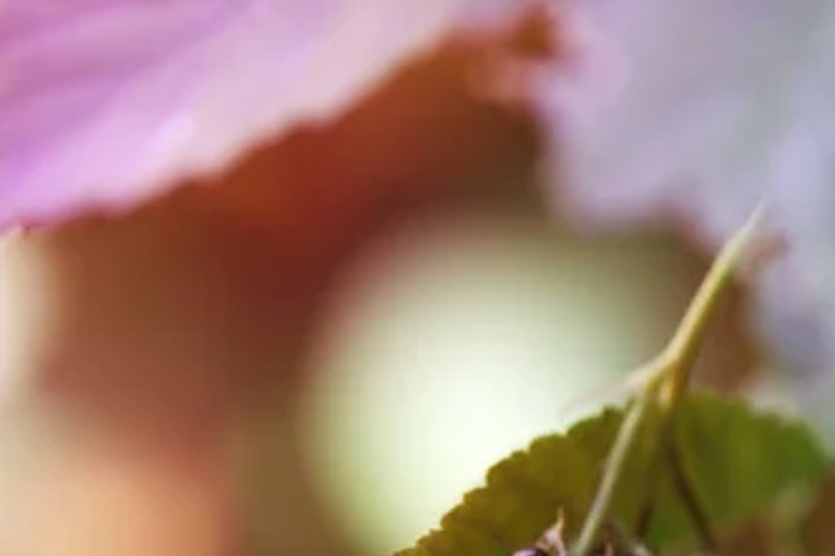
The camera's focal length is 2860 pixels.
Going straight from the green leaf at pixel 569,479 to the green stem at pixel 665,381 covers 14 mm.
